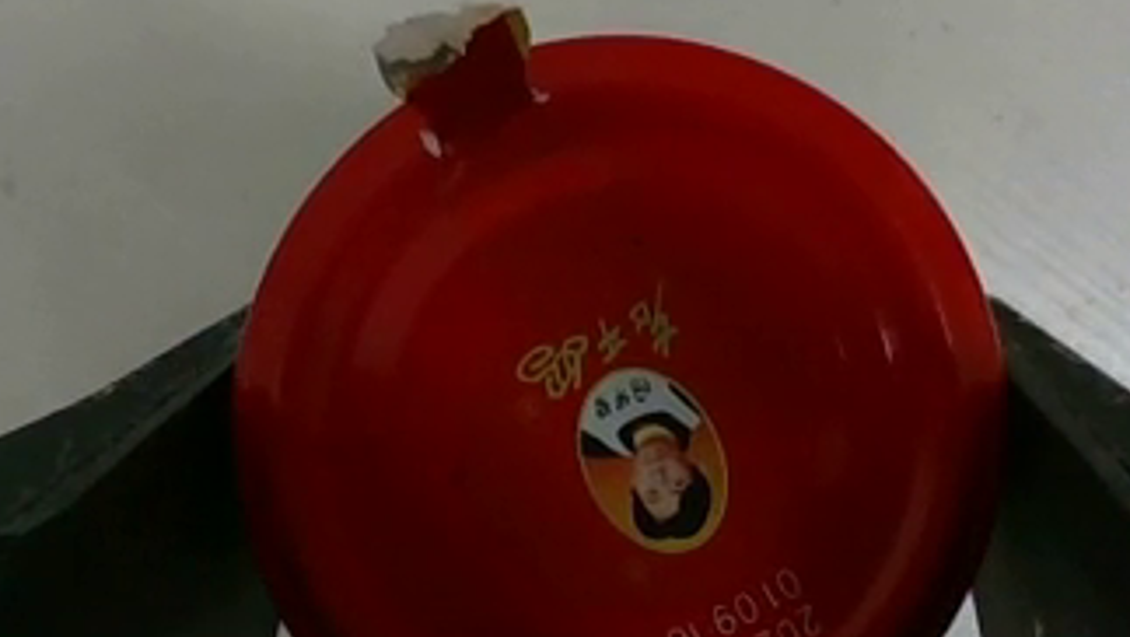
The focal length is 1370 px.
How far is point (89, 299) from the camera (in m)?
0.247
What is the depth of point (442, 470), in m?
0.113
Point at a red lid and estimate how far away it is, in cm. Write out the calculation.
Location: (617, 383)
Endpoints: (276, 253), (962, 595)
Apparent span = √((962 − 276)² + (595 − 253)²) = 767 px
Real span ≈ 6.5 cm
Distance from the camera = focal length × real span ÷ apparent span = 1370 × 6.5 ÷ 767 = 11.6 cm
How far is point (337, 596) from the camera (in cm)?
11.2
